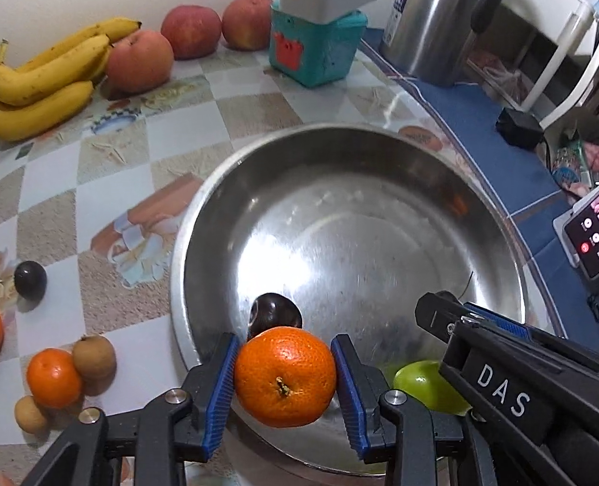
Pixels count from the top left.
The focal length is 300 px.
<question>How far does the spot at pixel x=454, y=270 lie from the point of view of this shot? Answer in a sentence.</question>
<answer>The spot at pixel x=454, y=270 is at a depth of 0.21 m.</answer>
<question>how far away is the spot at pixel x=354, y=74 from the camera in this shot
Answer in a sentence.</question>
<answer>Along the camera's viewing axis, the spot at pixel x=354, y=74 is 0.31 m out.</answer>
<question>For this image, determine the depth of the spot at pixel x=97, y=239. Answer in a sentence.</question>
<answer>As far as I can tell, the spot at pixel x=97, y=239 is 0.17 m from the camera.</answer>
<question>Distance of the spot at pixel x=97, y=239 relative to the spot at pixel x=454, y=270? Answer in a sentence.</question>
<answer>The direct distance between the spot at pixel x=454, y=270 and the spot at pixel x=97, y=239 works out to 0.26 m.</answer>
